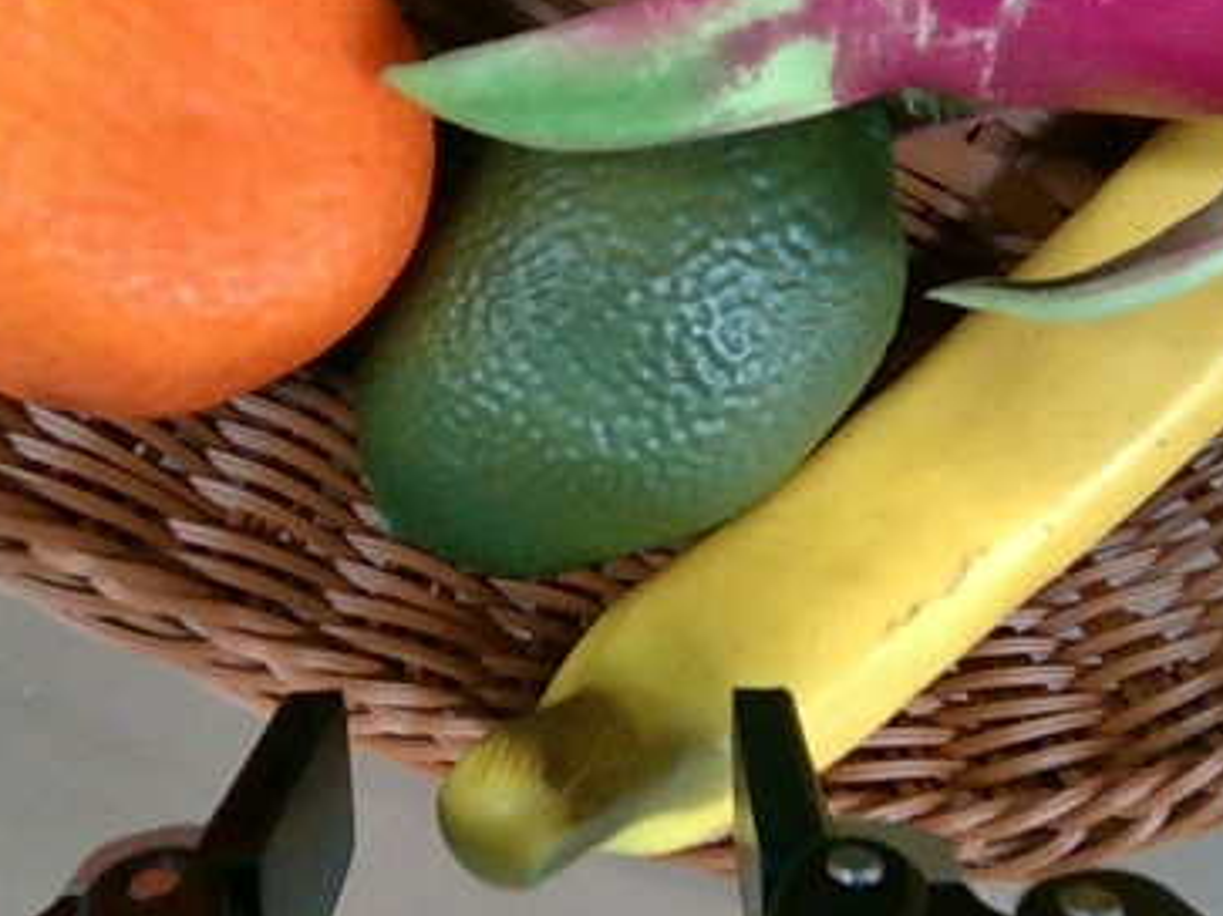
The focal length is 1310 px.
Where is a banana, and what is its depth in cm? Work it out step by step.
Location: (1025, 436)
Edge pixels: (933, 348), (1093, 544)
Size in the image = √((1093 - 933)² + (544 - 348)²) = 253 px
Actual size ≈ 3.4 cm
Distance from the camera = focal length · actual size / size in the image = 1310 · 3.4 / 253 = 17.6 cm
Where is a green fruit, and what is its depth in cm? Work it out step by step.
Location: (611, 345)
Edge pixels: (358, 372), (895, 325)
Size in the image = √((895 - 358)² + (372 - 325)²) = 539 px
Actual size ≈ 7.2 cm
Distance from the camera = focal length · actual size / size in the image = 1310 · 7.2 / 539 = 17.5 cm
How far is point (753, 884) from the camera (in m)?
0.131
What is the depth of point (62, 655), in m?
0.245
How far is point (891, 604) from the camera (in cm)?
16.7
